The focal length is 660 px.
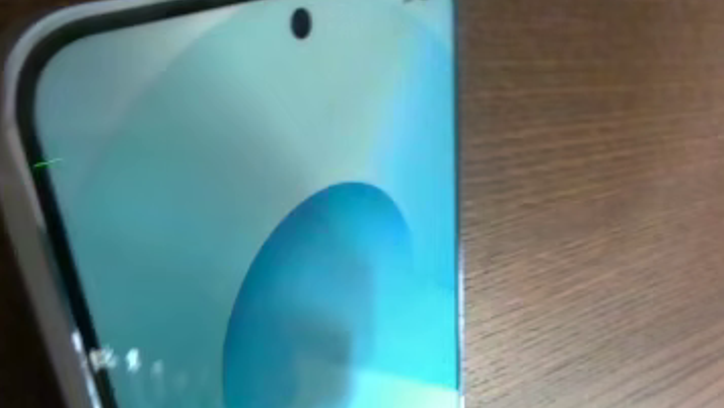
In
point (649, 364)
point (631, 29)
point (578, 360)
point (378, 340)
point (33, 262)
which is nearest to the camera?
point (33, 262)

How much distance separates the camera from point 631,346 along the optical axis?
0.630 feet

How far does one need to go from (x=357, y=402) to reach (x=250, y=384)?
0.023 metres

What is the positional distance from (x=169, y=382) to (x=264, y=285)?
0.016 meters

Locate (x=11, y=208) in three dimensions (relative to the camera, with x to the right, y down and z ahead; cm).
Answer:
(-3.5, 0.0, 6.4)

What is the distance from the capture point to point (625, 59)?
0.152 metres

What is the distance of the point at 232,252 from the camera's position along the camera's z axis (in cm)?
7.7

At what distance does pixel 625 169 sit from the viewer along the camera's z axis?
0.164 m

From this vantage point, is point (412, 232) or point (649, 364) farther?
point (649, 364)

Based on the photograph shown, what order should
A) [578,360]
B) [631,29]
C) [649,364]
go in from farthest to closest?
[649,364] > [578,360] > [631,29]

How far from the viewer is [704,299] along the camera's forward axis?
0.218 metres

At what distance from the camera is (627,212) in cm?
17.1

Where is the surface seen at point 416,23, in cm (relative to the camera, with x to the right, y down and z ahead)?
(0.7, -2.4, 9.2)

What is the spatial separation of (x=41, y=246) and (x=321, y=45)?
1.55 inches

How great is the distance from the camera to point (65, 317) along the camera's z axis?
65 millimetres

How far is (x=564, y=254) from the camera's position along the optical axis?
15.6 centimetres

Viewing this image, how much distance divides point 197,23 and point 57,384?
51 mm

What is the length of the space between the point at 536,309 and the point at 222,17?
0.361 ft

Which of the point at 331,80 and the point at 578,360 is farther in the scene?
the point at 578,360

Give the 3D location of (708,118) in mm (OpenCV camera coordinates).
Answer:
(95, -23, 186)

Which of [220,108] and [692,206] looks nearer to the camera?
[220,108]

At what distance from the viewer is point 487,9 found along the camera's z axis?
12.0 centimetres

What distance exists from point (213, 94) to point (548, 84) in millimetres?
85
